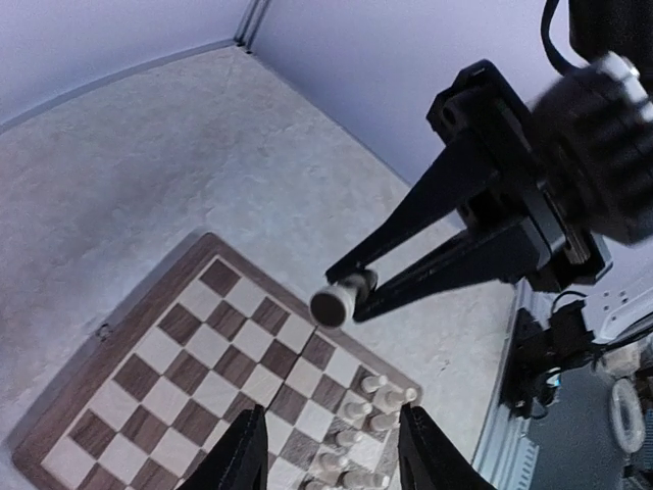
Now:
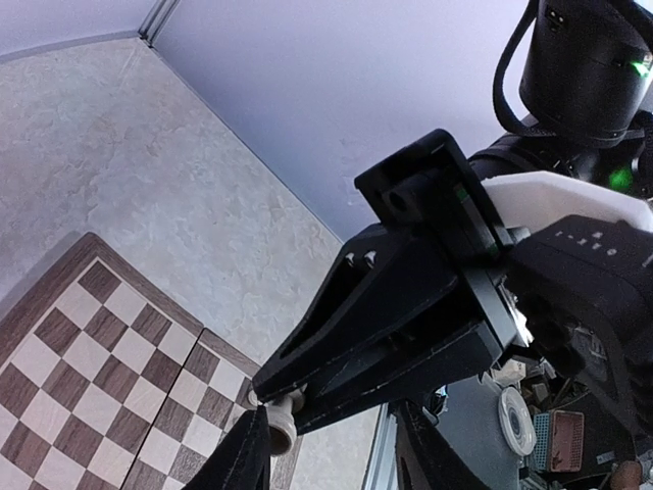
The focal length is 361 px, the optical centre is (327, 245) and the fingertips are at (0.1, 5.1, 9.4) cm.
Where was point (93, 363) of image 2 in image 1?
[213, 352]
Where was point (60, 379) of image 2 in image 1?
[181, 367]
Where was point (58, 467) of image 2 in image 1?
[174, 445]
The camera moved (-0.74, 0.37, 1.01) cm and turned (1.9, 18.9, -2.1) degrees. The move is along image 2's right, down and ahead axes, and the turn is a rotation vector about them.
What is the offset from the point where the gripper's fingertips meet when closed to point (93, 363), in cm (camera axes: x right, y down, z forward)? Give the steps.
Match in image 1: (213, 352)
Lens distortion: too large to triangulate
Depth ≈ 22.9 cm
Right of the camera ≈ -18.2 cm
Down from the camera ≈ 9.2 cm
From the fingertips = (right, down, depth) − fingertips = (-18.2, 9.2, 22.9) − (0.1, 5.1, 9.4) = (-18.3, 4.1, 13.5) cm
Between the fingers? no
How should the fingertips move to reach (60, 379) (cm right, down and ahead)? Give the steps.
Match in image 1: (181, 367)
Lens distortion: too large to triangulate
Depth ≈ 20.3 cm
Right of the camera ≈ -19.8 cm
Down from the camera ≈ 9.9 cm
From the fingertips = (right, down, depth) − fingertips = (-19.8, 9.9, 20.3) − (0.1, 5.1, 9.4) = (-19.9, 4.8, 10.9) cm
Between the fingers? no
